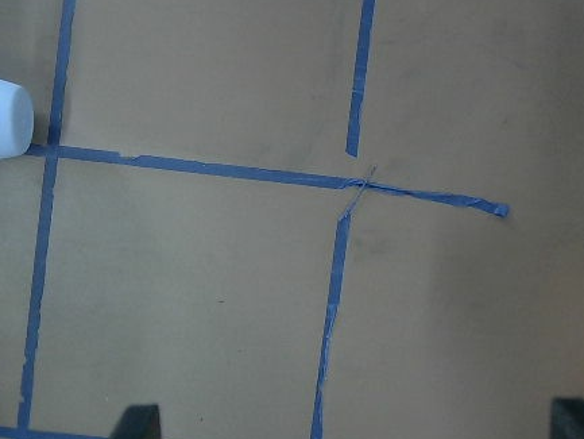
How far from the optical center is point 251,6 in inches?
19.87

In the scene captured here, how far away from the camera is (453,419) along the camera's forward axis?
0.532 meters

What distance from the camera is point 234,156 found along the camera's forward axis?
0.515m

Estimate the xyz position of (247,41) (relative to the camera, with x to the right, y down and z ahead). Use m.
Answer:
(-0.036, -0.146, 0.507)

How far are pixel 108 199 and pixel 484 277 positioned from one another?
0.319 metres

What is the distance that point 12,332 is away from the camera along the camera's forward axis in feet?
1.729

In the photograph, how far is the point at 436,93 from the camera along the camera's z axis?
20.10 inches

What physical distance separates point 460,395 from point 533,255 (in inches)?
5.18

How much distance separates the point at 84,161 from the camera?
0.516m

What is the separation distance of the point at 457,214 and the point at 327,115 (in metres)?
0.136

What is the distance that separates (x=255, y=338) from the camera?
0.527 metres

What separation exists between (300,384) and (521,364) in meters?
0.186

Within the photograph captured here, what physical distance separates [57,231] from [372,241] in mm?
261

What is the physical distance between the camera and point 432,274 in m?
0.522

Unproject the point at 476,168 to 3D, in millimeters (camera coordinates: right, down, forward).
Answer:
(153, -43, 515)

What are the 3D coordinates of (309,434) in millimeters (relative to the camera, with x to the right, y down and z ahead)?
(15, 179, 533)

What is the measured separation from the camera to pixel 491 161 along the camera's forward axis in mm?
515

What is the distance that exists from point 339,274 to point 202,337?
0.124 meters
